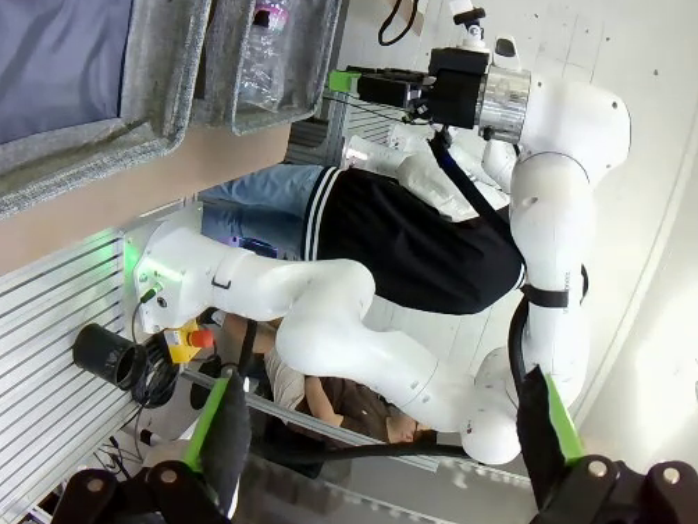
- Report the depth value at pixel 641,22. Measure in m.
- Roughly 2.825 metres from the viewpoint.
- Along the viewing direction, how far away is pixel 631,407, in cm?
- Pixel 631,407 sits about 277.2 centimetres away.
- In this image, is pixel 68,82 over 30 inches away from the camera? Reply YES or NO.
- NO.
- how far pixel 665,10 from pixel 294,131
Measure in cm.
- I get 287.2 centimetres.
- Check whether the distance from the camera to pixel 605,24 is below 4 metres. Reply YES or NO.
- YES.
